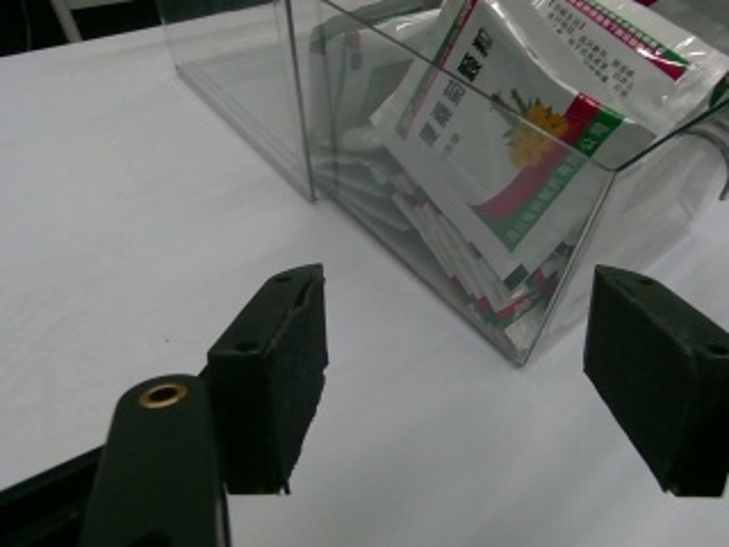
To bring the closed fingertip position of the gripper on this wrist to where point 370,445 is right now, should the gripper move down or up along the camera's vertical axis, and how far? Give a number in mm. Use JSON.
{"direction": "down", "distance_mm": 52}

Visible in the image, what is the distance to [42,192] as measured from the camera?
27.1 cm

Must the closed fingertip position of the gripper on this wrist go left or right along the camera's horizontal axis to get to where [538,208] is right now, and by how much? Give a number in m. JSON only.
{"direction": "right", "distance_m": 0.032}

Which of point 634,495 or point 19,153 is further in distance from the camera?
point 19,153

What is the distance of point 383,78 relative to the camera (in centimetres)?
17.5

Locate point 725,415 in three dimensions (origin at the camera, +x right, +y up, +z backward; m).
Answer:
(0.051, -0.020, -0.065)

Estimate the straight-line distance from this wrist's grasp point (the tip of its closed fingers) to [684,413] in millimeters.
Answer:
54

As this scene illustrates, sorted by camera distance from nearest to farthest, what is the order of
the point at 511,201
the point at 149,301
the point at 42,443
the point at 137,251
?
the point at 511,201 < the point at 42,443 < the point at 149,301 < the point at 137,251

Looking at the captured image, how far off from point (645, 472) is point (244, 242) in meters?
0.194

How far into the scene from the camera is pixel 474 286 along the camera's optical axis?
0.623ft

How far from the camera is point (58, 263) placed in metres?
0.236

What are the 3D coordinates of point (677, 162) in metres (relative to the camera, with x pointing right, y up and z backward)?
(0.097, 0.034, -0.144)

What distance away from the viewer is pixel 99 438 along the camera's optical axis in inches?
7.03

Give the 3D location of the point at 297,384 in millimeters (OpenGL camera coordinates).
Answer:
(-11, -18, -84)

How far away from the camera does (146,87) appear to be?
0.349 meters

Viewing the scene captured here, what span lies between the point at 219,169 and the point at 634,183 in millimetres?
221

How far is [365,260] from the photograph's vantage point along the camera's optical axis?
23.4cm

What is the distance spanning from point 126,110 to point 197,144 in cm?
6.6

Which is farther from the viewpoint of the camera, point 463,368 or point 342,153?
point 342,153

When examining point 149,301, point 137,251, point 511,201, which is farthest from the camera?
point 137,251

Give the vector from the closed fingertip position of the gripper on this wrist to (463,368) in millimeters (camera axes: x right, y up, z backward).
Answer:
(19, -30, -80)

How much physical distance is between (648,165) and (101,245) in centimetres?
23.2

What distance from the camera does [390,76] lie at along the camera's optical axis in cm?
17.1

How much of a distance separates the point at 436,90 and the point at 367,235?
100 millimetres

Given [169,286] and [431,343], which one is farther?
[169,286]

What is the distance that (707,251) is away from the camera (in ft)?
0.767

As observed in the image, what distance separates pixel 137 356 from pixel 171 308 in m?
0.024
